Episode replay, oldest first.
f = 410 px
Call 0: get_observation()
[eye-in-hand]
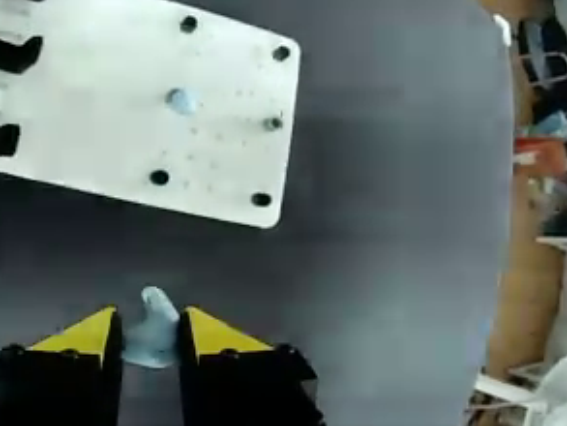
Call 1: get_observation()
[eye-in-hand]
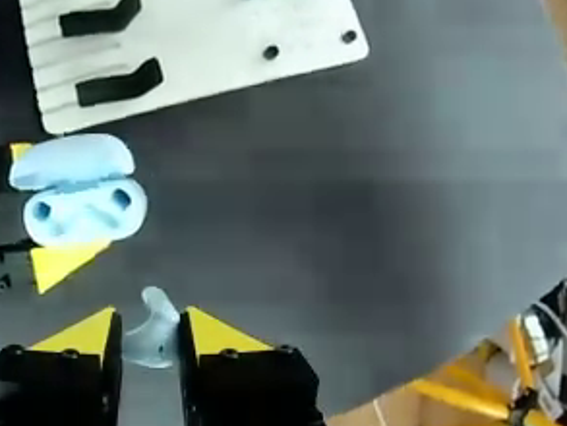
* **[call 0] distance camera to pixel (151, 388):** 29 cm
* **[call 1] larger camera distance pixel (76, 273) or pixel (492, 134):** Pixel (492, 134)
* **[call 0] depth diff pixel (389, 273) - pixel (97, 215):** 13 cm
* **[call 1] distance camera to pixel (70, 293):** 31 cm
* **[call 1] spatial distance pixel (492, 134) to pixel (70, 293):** 46 cm
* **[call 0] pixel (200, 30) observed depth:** 29 cm
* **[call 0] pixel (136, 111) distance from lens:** 27 cm
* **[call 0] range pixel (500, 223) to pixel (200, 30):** 44 cm
